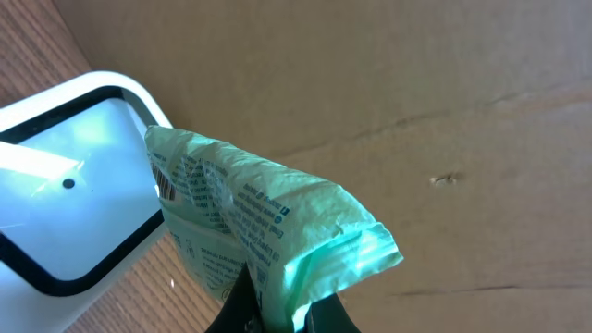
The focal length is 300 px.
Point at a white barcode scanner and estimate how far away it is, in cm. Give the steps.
Location: (56, 266)
Edge pixels: (85, 74), (85, 309)
Size in the image = 309 - 74 = 235 px
Real size: about 10.7 cm
Distance = focal length * real size / size in the image = 300 * 10.7 / 235 = 13.7 cm
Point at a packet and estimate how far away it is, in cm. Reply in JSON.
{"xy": [257, 214], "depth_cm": 7.8}
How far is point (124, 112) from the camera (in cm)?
15.4
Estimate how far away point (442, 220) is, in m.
0.210
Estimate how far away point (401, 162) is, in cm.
20.1
